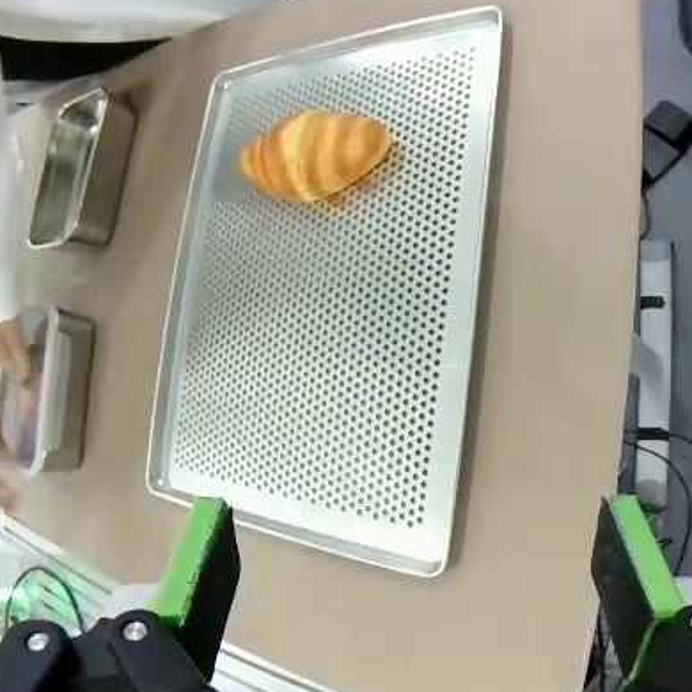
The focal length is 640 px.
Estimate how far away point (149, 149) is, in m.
0.643
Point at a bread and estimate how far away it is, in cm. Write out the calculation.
Pixel: (311, 155)
Edges: (314, 110), (314, 203)
Apparent size = 203 - 110 = 93 px
Real size ≈ 7.1 cm
Distance = focal length × real size / apparent size = 640 × 7.1 / 93 = 48.9 cm
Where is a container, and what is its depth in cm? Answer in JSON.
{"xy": [50, 396], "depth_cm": 57.7}
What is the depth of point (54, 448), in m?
0.582
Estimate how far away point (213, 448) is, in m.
0.523
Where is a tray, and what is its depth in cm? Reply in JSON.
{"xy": [327, 371], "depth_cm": 47.5}
